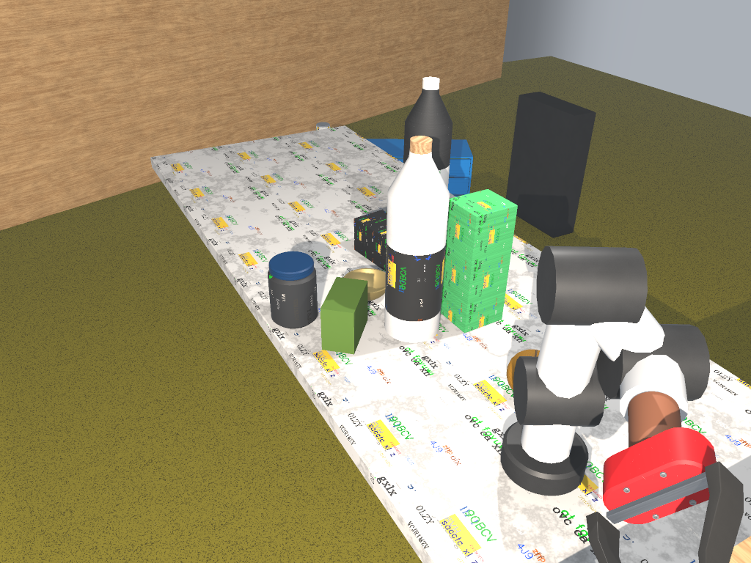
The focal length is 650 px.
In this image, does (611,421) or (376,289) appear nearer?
(611,421)

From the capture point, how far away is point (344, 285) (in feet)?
3.31

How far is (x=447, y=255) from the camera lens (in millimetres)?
1015

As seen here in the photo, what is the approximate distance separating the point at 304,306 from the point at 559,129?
245.1cm

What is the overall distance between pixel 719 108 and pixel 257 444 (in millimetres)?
4923

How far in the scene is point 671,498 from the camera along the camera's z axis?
1.682 feet

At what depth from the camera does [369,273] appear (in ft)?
3.75

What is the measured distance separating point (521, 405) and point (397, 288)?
0.30 meters

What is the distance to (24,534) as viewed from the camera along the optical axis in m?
1.81

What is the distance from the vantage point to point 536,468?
2.464 ft

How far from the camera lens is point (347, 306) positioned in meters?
0.96

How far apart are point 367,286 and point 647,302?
7.200 feet

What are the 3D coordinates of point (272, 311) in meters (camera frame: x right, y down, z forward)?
(-0.164, 0.048, 1.035)

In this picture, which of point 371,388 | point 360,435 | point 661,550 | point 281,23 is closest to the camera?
point 661,550

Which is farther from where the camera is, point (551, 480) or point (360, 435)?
point (360, 435)

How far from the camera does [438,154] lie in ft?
3.89

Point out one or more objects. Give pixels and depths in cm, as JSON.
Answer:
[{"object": "jar", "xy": [292, 289], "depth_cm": 99.3}, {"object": "bottle", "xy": [416, 246], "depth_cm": 92.2}]

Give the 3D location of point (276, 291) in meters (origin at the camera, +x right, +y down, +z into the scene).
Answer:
(-0.151, 0.015, 1.001)
